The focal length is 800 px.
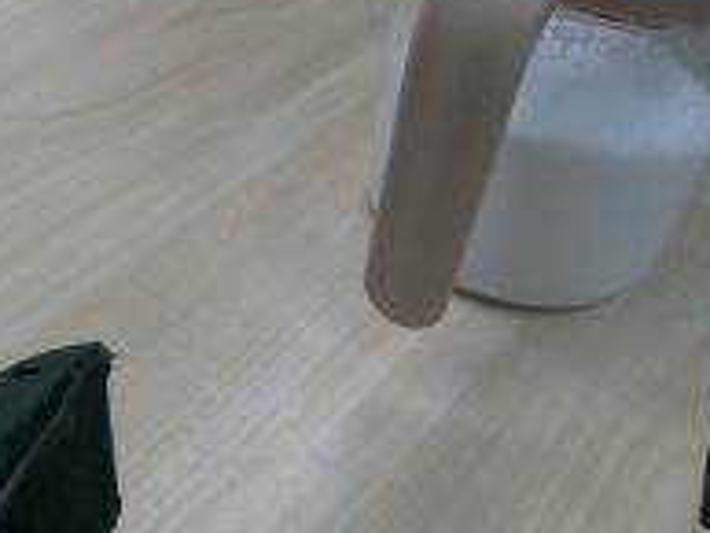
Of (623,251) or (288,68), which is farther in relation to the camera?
(288,68)

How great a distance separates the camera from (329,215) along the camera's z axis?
0.210 metres

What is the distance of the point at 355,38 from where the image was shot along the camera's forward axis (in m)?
0.272

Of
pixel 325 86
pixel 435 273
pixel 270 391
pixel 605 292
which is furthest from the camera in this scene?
pixel 325 86

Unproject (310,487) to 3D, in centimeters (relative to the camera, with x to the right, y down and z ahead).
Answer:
(-0.9, 4.4, 15.4)

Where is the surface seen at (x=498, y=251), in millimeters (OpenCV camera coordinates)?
(32, -3, 180)

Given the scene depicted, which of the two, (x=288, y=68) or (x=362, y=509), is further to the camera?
(x=288, y=68)

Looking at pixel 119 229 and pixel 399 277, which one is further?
pixel 119 229

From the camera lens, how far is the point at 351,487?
155 millimetres

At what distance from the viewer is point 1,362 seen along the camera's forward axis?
167mm

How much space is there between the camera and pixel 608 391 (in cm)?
17.9

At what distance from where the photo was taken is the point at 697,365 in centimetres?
18.7

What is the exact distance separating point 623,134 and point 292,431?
0.291 ft

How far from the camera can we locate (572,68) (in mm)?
147

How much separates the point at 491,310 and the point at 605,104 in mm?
59

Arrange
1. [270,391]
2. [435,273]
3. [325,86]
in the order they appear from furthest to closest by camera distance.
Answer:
[325,86] > [270,391] > [435,273]

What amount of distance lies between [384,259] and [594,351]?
6.8 cm

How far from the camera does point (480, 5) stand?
4.60 inches

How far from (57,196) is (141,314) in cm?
4.6

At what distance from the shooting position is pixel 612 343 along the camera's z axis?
0.189 meters

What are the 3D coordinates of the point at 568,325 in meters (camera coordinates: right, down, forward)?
(0.051, 0.014, 0.192)

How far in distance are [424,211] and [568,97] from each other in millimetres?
39

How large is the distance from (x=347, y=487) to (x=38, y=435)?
0.290ft
